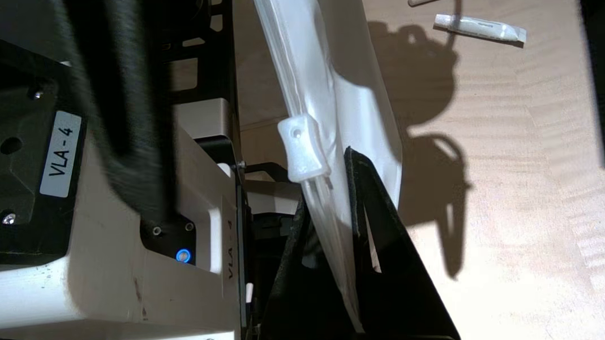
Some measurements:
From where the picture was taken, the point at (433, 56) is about 30.7 cm away.
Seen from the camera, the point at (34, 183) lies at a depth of 15.2 cm.
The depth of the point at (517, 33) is 29.2 cm.
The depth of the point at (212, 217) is 35.7 cm.
